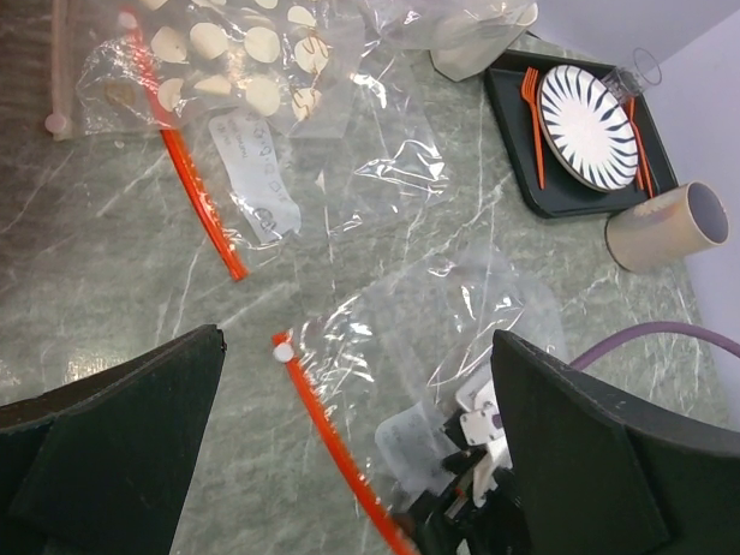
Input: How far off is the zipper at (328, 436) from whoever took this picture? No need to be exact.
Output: 40 cm
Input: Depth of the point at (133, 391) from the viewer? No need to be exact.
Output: 10 cm
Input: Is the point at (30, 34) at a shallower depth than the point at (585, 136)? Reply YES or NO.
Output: YES
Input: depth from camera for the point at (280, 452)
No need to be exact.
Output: 38 cm
